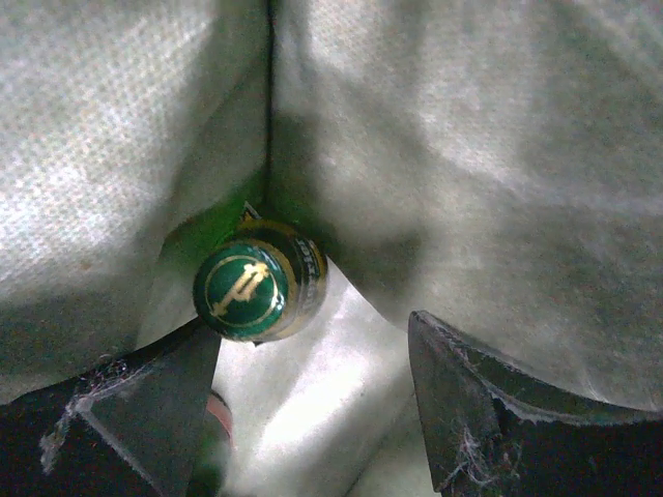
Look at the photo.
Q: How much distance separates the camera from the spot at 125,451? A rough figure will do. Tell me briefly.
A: From the viewpoint of this photo, the spot at 125,451 is 8 cm away.
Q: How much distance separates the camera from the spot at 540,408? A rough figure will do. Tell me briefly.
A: From the viewpoint of this photo, the spot at 540,408 is 6 cm away.
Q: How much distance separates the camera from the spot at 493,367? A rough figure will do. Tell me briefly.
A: From the viewpoint of this photo, the spot at 493,367 is 9 cm away.
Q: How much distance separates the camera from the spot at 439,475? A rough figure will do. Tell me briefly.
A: From the viewpoint of this photo, the spot at 439,475 is 11 cm away.
